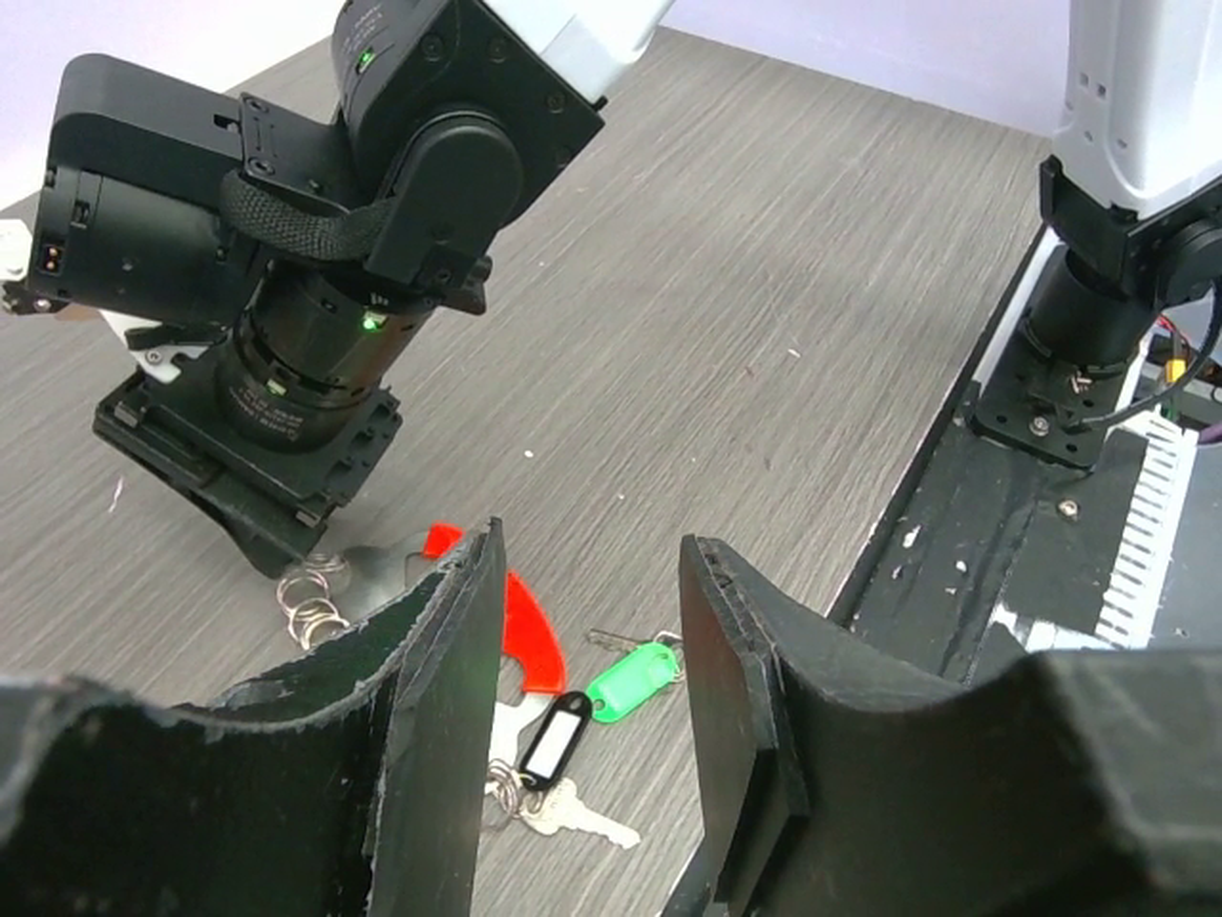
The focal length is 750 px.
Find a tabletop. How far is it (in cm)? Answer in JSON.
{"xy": [764, 289], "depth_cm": 52.3}
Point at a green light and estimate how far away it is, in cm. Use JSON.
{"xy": [371, 321], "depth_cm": 25.2}
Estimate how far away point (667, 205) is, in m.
0.584
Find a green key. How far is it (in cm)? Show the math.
Location: (631, 679)
Edges: (617, 662), (647, 702)
Apparent size = √((647 − 617)² + (702 − 662)²) = 50 px
True size ≈ 2.3 cm
Distance from the camera = focal length × true size ÷ apparent size = 750 × 2.3 ÷ 50 = 34.5 cm
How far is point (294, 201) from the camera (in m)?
0.213
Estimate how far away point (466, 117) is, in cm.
20.0
